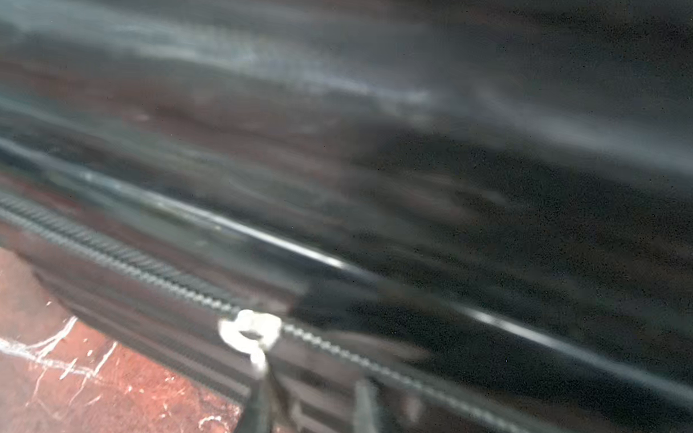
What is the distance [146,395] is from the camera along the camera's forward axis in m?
0.178

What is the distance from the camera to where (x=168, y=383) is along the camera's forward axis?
0.182 m

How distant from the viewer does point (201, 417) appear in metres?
0.174

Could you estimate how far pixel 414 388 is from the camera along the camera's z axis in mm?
86

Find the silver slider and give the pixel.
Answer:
(249, 331)

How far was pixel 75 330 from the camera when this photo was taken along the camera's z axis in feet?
0.647

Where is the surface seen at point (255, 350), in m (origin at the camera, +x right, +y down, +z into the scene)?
(-0.024, 0.032, 0.101)

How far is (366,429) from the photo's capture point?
8.3 cm

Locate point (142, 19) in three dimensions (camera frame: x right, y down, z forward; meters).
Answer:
(-0.029, -0.027, 0.051)

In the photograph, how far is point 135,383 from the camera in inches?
7.13

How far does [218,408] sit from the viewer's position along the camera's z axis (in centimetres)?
17.6
